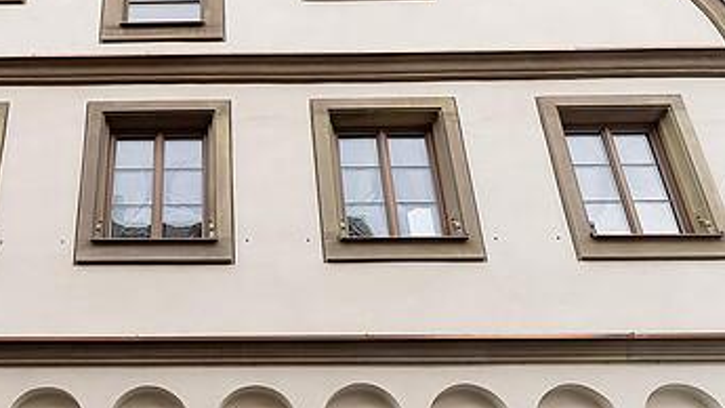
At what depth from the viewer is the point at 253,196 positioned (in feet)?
27.4

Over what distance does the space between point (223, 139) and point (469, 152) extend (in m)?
2.26

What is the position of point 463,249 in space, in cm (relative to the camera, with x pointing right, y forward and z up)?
(83, 828, -39)

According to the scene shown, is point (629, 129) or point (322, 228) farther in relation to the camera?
point (629, 129)

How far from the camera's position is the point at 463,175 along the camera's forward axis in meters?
8.79

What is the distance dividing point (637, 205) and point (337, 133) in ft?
9.13

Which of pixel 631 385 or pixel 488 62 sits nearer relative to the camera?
pixel 631 385

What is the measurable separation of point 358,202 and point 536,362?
2131 millimetres

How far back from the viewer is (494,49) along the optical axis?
970 centimetres

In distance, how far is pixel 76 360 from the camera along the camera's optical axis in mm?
7113

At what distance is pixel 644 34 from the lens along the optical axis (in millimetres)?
10254

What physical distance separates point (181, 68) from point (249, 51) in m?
0.71

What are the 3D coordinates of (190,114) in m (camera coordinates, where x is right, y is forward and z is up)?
(-1.66, 9.00, 0.87)

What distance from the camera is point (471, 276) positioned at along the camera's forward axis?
321 inches

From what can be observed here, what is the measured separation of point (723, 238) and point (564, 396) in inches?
84.3

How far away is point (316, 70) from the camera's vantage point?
9.35 meters

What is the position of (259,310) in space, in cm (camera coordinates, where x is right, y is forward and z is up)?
(-84, 766, -87)

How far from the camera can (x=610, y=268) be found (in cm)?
836

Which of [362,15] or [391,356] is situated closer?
[391,356]

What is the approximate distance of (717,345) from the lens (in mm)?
7926

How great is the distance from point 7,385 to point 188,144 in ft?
10.2
